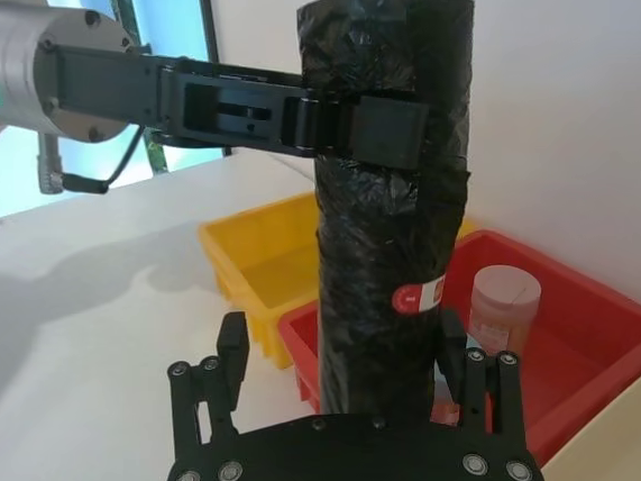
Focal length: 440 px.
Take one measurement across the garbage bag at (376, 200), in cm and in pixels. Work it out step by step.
Real size ≈ 4.7 cm
Endpoints: (318, 200), (465, 200)
Size in the image = 465 - 318 = 147 px
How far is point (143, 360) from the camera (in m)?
0.41
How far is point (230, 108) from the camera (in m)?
0.13
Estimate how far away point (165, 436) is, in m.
0.35
